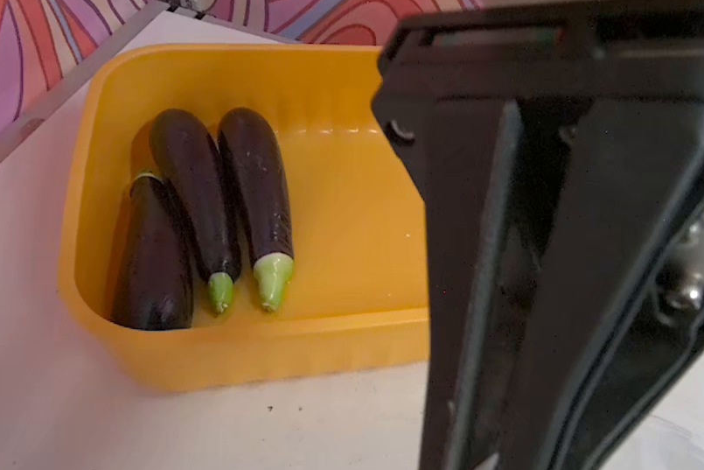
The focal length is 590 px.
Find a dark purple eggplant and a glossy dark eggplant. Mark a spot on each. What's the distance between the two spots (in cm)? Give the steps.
Dark purple eggplant: pixel (252, 158), depth ~ 40.9 cm
Glossy dark eggplant: pixel (158, 283), depth ~ 33.9 cm
Difference across the image ~ 8.6 cm
Depth difference = 40.9 - 33.9 = 7.0 cm
Distance = sqrt(difference across the image**2 + depth difference**2) = sqrt(8.6**2 + 7.0**2) = 11.1 cm
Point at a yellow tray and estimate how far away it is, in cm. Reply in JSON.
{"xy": [351, 319], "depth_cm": 31.7}
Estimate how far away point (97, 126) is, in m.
0.364
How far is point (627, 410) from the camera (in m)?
0.116
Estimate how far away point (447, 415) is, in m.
0.101
